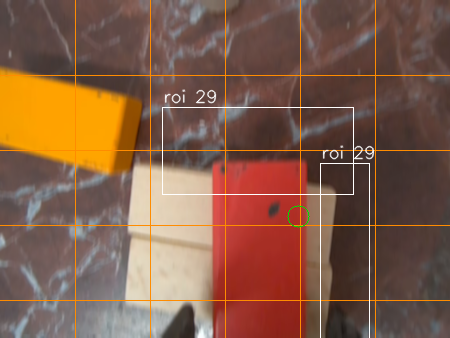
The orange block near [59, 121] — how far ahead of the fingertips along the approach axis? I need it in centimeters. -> ~4.5 cm
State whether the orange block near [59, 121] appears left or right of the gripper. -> left
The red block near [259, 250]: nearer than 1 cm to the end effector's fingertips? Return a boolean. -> false
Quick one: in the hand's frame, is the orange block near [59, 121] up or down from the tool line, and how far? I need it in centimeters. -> up: 4.8 cm
